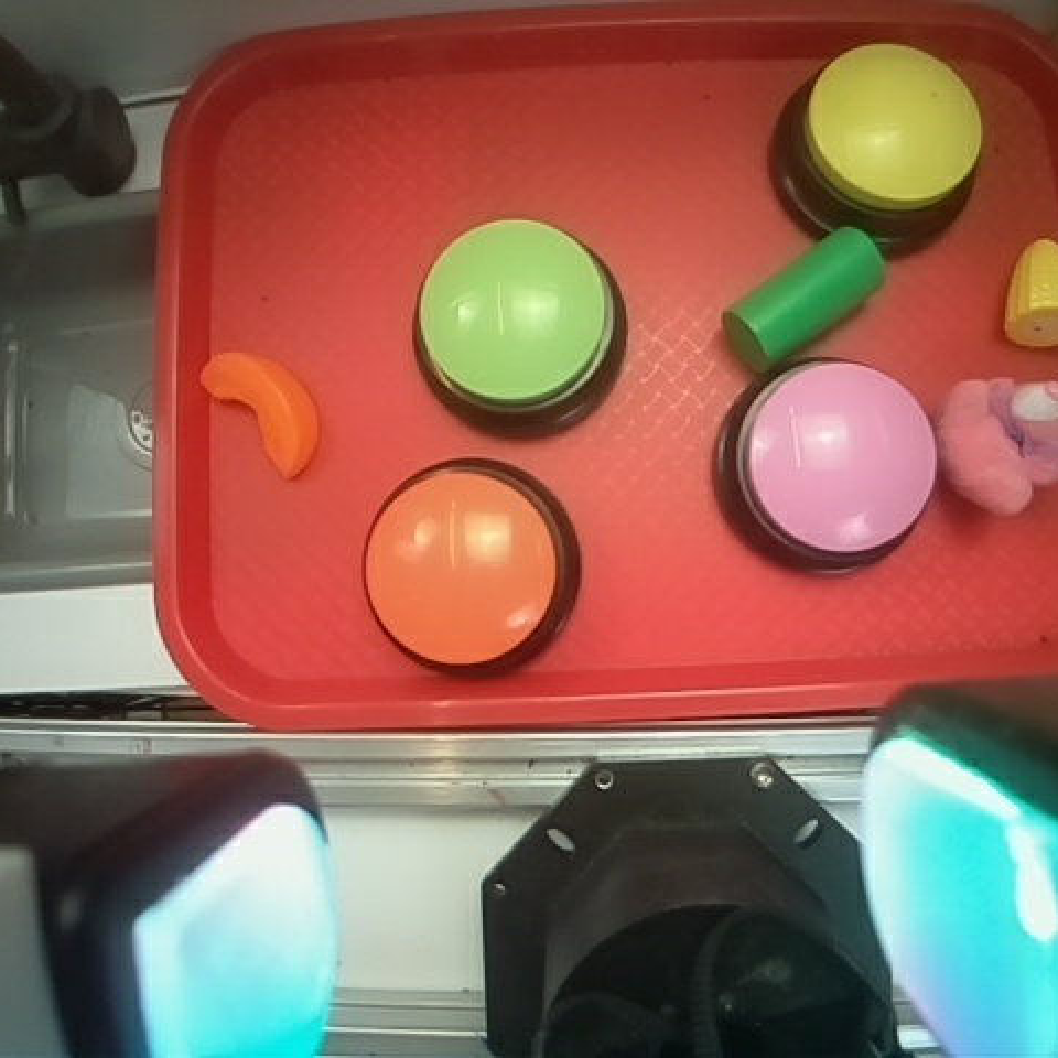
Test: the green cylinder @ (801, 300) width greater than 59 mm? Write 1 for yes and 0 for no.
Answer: 0
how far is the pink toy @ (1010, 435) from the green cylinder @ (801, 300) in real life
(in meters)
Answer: about 0.097 m
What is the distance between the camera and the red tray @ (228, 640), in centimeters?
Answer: about 29.8 cm
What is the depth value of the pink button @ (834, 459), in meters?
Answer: about 0.270 m
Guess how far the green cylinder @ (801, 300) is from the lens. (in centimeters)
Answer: about 28.1 cm
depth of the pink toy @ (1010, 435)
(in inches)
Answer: about 11.0 in
